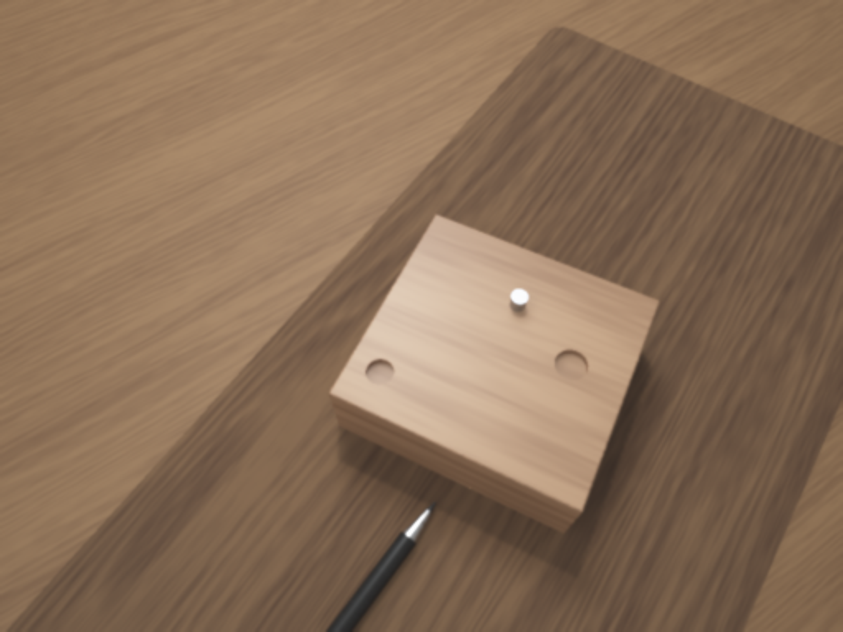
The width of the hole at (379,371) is 11 millimeters.
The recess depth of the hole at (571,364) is 3 millimeters.
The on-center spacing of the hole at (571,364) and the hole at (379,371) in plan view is 76 millimeters.
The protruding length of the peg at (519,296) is 7 millimeters.
